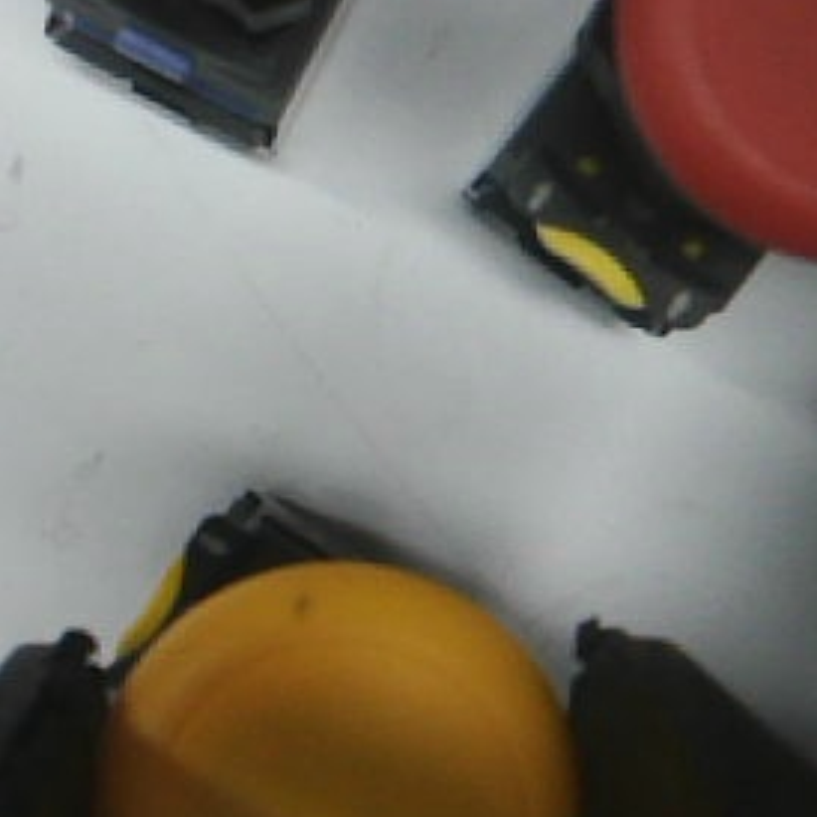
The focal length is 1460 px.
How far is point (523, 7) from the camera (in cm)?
19.0
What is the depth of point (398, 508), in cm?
18.8
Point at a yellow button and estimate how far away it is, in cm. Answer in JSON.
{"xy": [338, 806], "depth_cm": 11.5}
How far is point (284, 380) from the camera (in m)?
0.187
